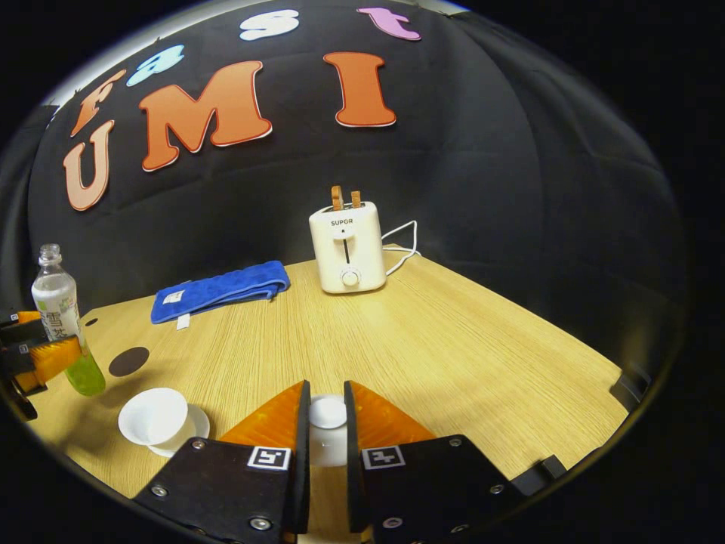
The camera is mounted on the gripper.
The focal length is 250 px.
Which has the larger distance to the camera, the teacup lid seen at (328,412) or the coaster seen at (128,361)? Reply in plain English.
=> The coaster is farther.
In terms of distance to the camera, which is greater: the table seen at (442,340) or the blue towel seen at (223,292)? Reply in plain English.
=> It's the blue towel.
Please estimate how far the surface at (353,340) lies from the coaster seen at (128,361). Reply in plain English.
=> Just about 41 cm.
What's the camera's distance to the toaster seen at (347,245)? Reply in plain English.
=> The depth is 45 cm.
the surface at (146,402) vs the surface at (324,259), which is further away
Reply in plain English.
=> Looks like the surface at (324,259).
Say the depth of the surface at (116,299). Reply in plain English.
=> 51 cm from the camera.
